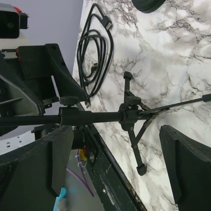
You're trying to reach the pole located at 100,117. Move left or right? Relative to the gripper, the pole located at 100,117 is on the left.
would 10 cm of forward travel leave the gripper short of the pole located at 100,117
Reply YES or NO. NO
